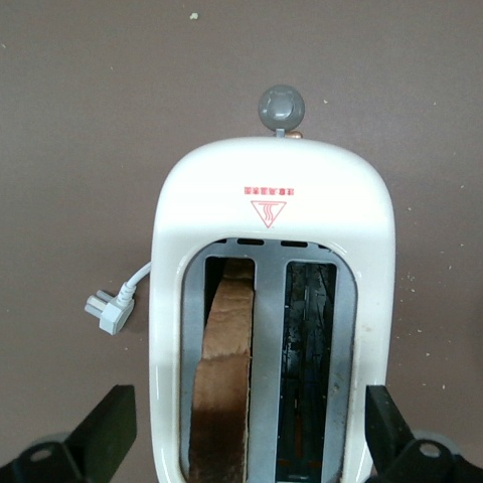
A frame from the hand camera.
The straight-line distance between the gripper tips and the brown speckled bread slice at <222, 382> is 1.2 in.
